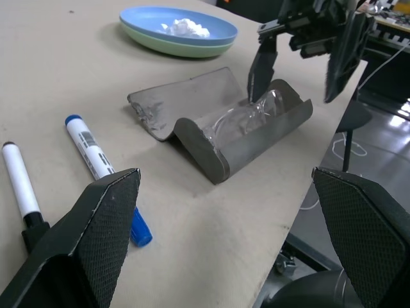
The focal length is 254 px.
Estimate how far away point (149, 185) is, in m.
0.149
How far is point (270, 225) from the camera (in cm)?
14.5
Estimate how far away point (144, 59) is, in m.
0.292
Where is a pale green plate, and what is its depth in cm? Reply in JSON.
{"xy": [166, 47], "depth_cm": 29.9}
